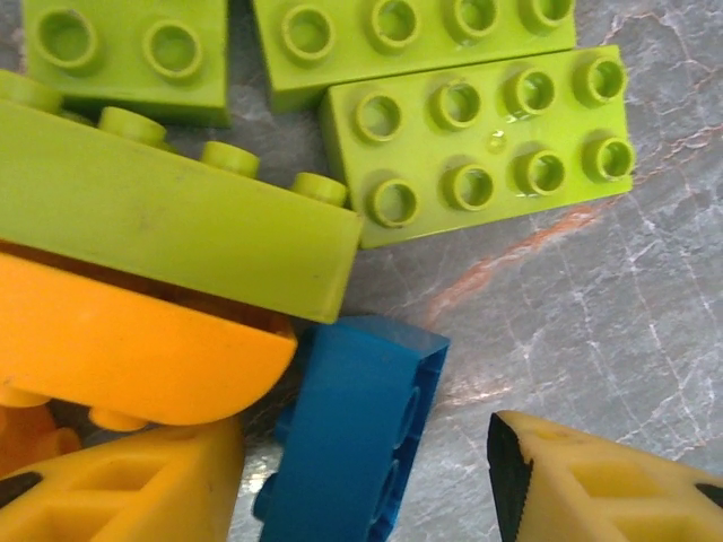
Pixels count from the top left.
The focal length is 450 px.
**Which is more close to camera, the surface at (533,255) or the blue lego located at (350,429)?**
the blue lego located at (350,429)

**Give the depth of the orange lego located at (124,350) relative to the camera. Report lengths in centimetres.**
~7 cm

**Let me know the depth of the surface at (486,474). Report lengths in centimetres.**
~12 cm

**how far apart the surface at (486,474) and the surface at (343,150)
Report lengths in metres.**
~0.09 m

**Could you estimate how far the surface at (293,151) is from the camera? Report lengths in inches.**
~4 in

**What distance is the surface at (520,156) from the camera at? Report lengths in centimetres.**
~9 cm

